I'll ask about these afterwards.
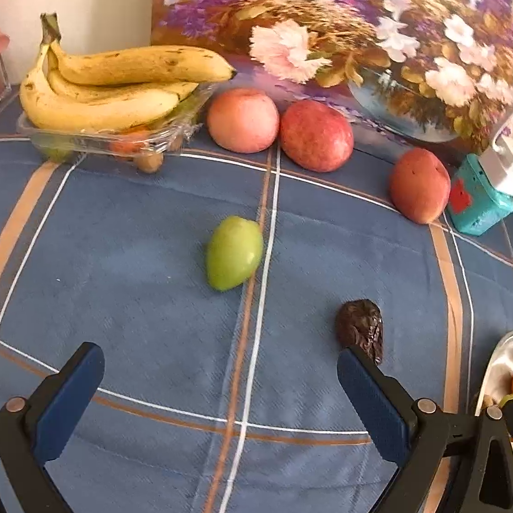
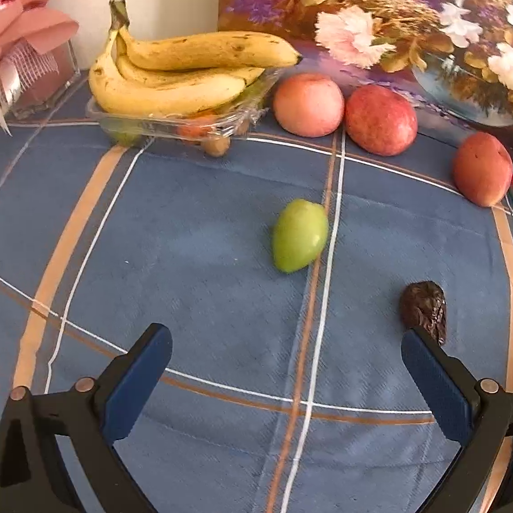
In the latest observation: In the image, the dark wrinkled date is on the right.
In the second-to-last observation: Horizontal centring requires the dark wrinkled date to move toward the left.
